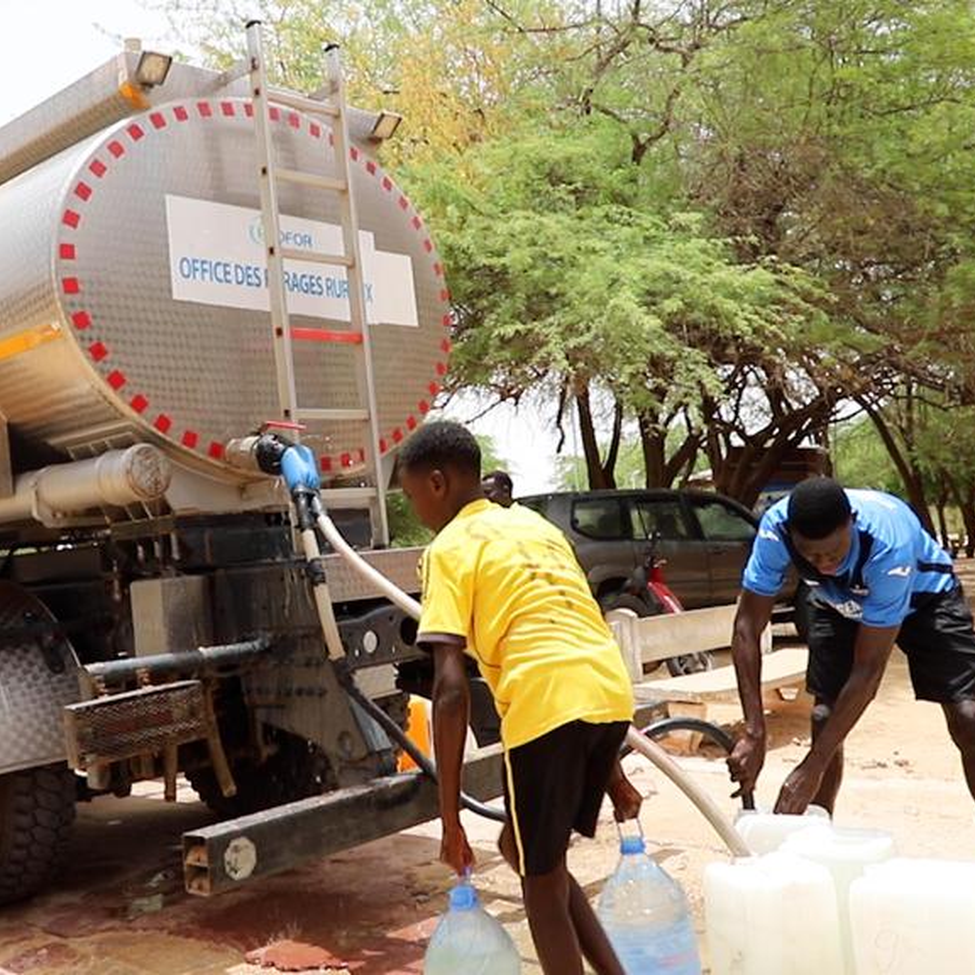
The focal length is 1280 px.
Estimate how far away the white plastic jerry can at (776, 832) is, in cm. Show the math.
Opposite edges: (735, 831), (831, 824)
Physical size ≈ 24.6 cm
Size in pixels = √((831 − 735)² + (831 − 824)²) = 96 px
Distance = focal length × physical size ÷ size in pixels = 1280 × 24.6 ÷ 96 = 328.0 cm
